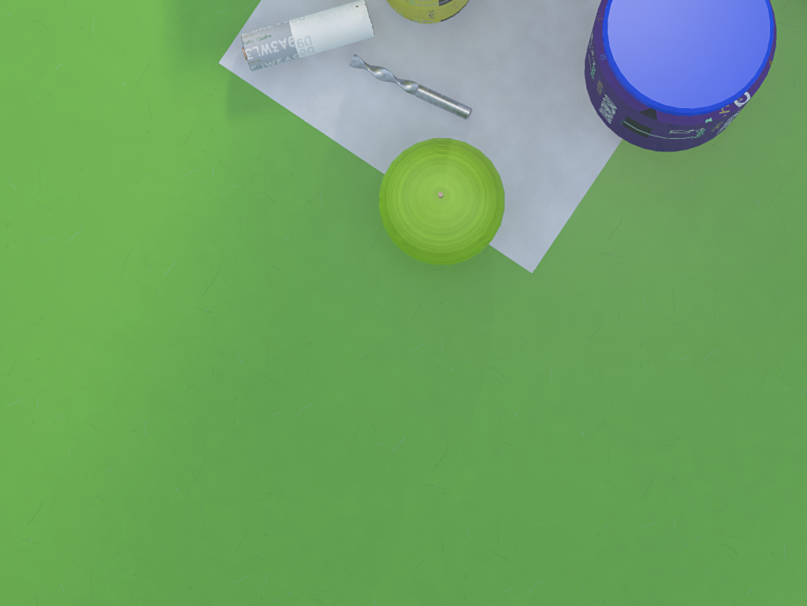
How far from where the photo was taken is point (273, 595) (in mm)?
1313

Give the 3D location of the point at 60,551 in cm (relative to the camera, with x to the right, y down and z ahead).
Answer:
(-18.7, 13.5, 131.8)

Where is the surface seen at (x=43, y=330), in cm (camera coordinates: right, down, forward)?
(-19.7, 1.5, 132.4)

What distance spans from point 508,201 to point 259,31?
6.43 inches

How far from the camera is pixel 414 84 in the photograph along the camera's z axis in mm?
1319

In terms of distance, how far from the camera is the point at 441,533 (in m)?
1.31

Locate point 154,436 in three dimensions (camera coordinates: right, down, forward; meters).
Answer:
(-0.136, 0.073, 1.319)

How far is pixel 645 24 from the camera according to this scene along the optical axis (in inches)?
46.31

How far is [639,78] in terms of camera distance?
1.18 m

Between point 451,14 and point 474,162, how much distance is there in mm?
94

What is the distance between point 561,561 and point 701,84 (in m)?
0.29

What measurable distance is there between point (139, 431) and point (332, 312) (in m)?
0.12

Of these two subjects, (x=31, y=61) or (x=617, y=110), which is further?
(x=31, y=61)

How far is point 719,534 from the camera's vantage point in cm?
130.6

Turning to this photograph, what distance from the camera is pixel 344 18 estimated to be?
4.284 ft

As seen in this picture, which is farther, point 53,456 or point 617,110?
point 53,456

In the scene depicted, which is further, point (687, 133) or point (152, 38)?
point (152, 38)

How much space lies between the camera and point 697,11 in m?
1.18

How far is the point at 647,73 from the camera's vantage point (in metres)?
1.18

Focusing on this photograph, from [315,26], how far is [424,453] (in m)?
0.24

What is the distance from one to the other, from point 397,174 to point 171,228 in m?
0.14
